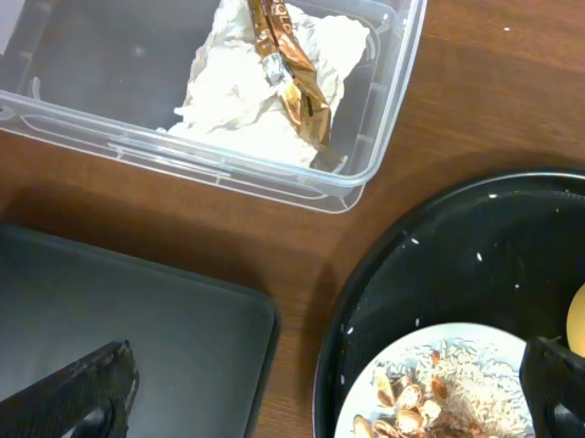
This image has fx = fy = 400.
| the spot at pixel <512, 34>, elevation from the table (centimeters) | 0.0 |
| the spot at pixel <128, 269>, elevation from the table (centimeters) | 0.0 |
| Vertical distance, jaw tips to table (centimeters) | 22.2 |
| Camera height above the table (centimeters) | 32.1 |
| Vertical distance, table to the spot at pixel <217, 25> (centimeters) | 1.7 |
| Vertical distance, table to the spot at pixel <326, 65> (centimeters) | 2.2 |
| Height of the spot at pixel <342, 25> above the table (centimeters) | 2.4 |
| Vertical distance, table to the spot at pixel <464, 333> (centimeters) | 1.6 |
